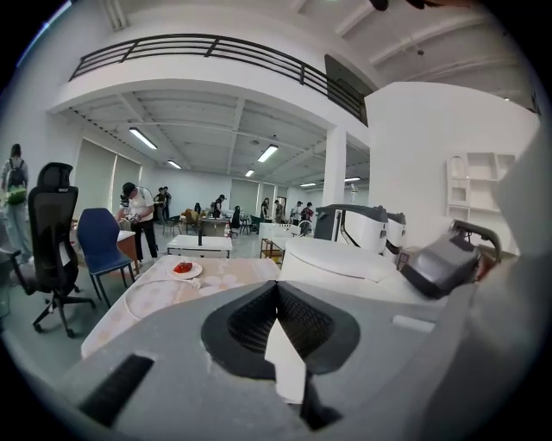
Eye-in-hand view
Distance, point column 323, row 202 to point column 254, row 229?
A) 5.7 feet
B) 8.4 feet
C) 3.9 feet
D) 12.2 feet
D) 12.2 feet
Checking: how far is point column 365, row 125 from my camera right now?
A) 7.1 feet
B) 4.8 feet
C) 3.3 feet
A) 7.1 feet
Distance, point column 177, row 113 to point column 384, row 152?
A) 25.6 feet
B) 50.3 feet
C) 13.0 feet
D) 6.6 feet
C) 13.0 feet
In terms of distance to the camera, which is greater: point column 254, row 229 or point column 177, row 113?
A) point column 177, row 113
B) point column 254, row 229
B) point column 254, row 229
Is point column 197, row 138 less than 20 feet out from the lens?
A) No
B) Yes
B) Yes
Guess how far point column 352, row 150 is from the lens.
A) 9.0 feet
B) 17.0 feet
A) 9.0 feet
